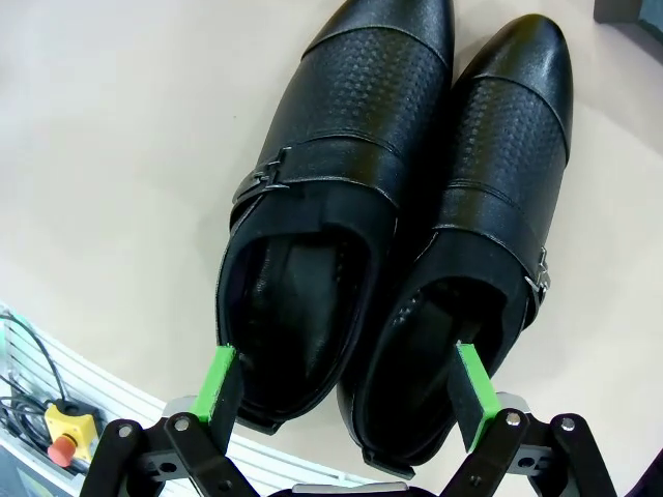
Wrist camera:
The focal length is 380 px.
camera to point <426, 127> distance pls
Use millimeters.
Depth: 163 millimeters.
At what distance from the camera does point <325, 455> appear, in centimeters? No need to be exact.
27 centimeters.
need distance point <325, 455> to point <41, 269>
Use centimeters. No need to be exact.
They're about 30 centimeters apart.
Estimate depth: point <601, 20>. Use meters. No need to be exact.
Roughly 0.18 meters.
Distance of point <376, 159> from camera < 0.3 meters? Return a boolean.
true
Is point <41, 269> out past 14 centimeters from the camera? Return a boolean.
true
